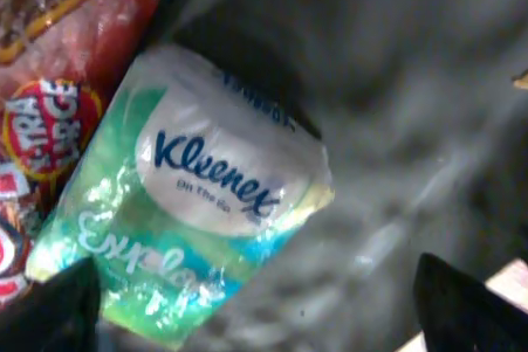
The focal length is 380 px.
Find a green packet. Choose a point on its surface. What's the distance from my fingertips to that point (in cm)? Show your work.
Where the fingertips would meet: pixel (256, 276), depth: about 9.5 cm
Green packet: pixel (200, 183), depth: about 8.2 cm
Ahead = object depth - fingertip depth = 8.2 - 9.5 = -1.3 cm
Right of the fingertips: about -1.2 cm
Down from the fingertips: about -2.5 cm
Total distance = sqrt(ahead^2 + right^2 + down^2) = sqrt((-1.3)^2 + (-1.2)^2 + (-2.5)^2) = 3.1 cm
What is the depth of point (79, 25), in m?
0.085
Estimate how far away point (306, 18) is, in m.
0.094
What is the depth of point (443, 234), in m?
0.125
